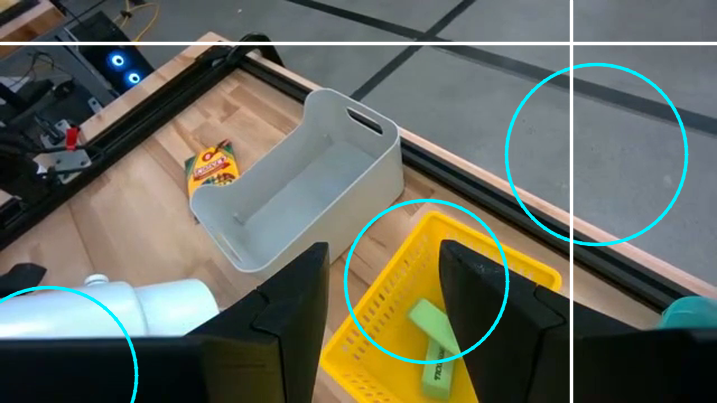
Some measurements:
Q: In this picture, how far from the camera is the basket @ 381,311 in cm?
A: 30.0
